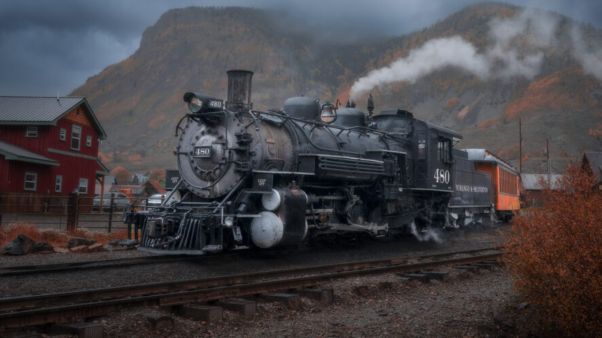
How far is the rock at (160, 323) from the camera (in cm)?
598.0
